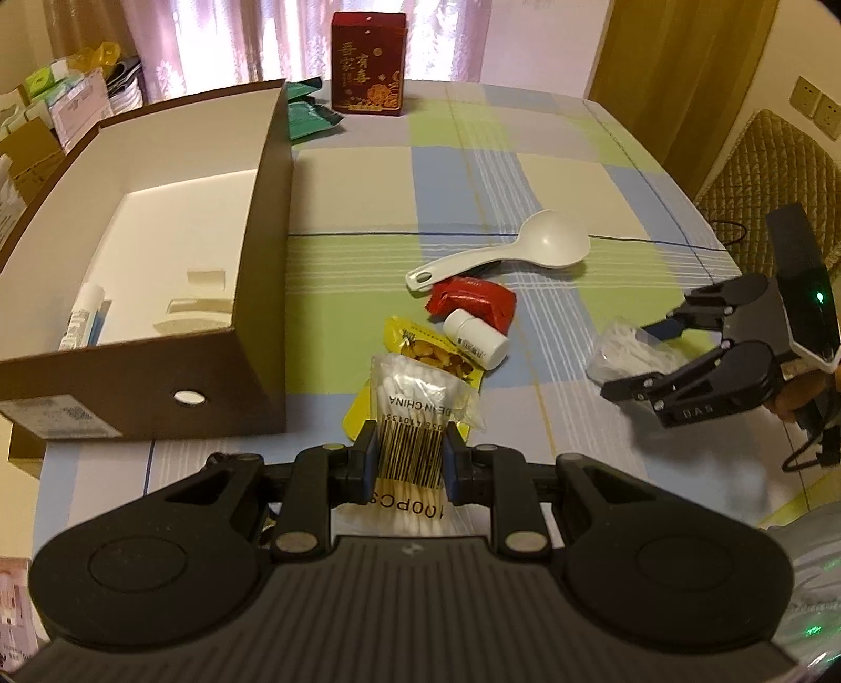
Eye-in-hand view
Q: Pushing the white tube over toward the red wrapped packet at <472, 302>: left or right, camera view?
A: right
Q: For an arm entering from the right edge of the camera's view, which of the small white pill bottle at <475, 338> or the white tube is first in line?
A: the small white pill bottle
